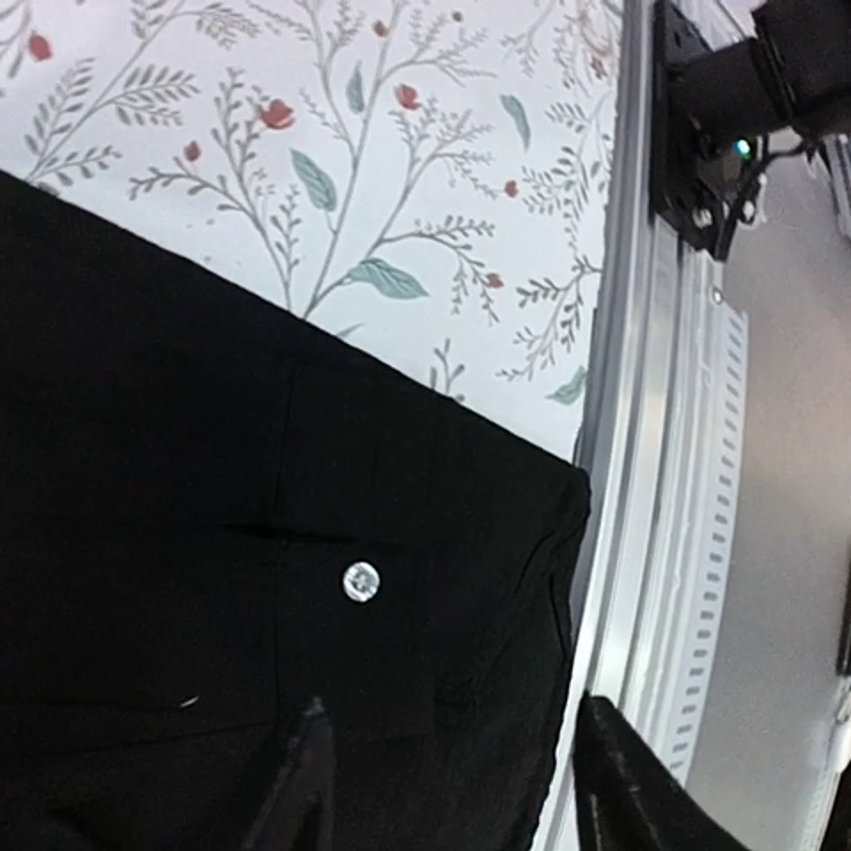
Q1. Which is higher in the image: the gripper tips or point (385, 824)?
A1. The gripper tips are higher in the image.

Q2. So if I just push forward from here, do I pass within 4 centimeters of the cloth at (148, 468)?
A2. no

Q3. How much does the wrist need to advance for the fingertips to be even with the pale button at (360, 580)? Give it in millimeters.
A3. 71 millimeters from the fingertips.

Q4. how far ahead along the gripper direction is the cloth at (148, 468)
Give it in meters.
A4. 0.055 meters.

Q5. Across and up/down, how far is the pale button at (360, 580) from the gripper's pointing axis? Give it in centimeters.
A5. The gripper should go 2.7 centimeters left and 2.9 centimeters down.

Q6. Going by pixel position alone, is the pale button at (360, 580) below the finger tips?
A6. No.

